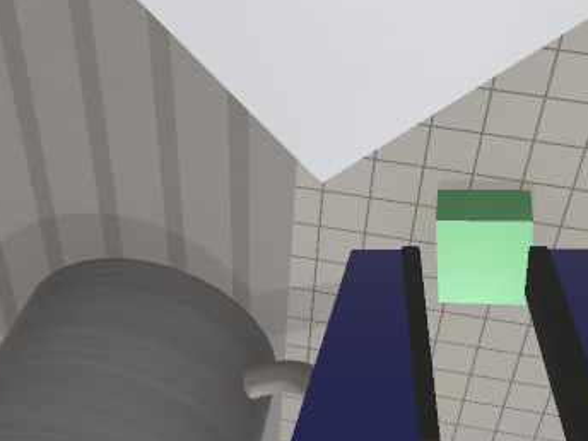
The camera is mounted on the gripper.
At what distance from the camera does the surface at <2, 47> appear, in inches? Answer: approx. 8.9 inches
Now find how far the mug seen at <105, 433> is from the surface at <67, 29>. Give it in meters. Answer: approx. 0.105 meters
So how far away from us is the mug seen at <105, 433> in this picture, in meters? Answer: approx. 0.221 meters
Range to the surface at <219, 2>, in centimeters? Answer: approx. 15.9 centimeters
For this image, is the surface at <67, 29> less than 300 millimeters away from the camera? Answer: yes
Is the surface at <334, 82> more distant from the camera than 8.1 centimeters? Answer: yes
